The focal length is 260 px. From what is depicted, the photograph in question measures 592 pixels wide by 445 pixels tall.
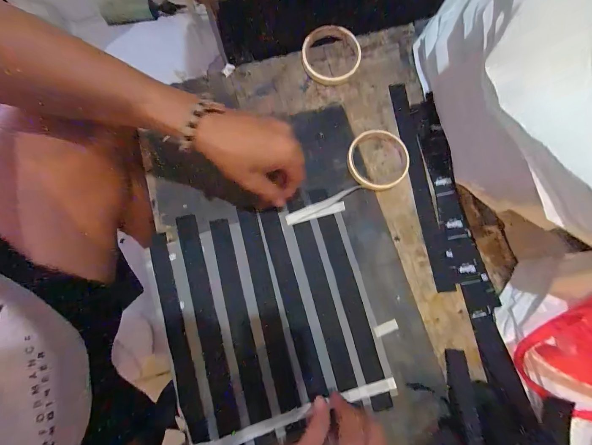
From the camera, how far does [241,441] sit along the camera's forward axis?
290 millimetres

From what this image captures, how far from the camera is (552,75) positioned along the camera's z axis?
0.834 feet

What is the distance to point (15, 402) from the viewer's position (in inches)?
7.85

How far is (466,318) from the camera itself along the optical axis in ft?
1.11

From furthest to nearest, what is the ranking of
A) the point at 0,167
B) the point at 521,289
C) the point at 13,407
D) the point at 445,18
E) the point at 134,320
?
1. the point at 134,320
2. the point at 445,18
3. the point at 521,289
4. the point at 0,167
5. the point at 13,407

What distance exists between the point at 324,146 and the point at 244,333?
11.18 inches

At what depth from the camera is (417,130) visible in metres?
0.38

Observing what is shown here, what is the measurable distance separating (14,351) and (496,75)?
1.659ft

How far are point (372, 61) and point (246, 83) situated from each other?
0.20 m

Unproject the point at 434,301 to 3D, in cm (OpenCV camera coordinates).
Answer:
(18.4, 10.5, 33.9)

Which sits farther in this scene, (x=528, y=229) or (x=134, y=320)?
(x=134, y=320)

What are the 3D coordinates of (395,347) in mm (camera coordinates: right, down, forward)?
(128, 161, 328)

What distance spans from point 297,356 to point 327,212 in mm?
196

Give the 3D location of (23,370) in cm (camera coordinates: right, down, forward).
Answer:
(-22.3, 12.1, 21.0)

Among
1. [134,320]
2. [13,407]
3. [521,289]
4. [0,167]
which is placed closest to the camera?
[13,407]

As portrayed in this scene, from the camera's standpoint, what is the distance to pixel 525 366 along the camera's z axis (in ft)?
1.01

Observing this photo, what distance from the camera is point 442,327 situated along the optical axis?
0.34 m

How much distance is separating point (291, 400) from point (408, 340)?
16.5cm

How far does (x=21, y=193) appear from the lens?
1.007ft

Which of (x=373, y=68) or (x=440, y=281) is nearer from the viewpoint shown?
(x=440, y=281)

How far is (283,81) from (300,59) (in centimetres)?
4.3

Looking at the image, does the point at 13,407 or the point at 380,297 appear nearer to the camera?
the point at 13,407

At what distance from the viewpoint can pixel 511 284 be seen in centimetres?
33.9
